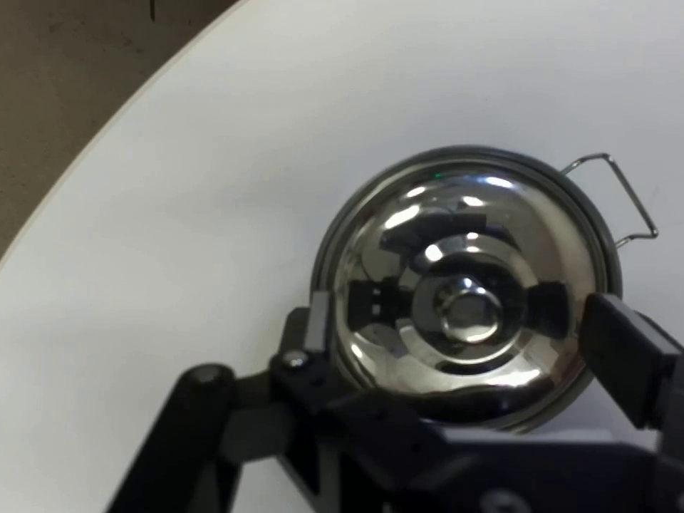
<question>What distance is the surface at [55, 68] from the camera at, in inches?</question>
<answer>The camera is 40.3 inches from the surface at [55, 68].</answer>
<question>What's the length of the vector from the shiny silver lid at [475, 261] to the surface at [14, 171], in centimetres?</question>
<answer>About 112.4 centimetres apart.</answer>
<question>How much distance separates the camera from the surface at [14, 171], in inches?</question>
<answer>It's 41.3 inches away.</answer>
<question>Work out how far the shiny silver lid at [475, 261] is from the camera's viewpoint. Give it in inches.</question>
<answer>That's 6.7 inches.</answer>
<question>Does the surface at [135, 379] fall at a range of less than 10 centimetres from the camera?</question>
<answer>No.</answer>
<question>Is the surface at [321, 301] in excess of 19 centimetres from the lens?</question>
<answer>No.</answer>
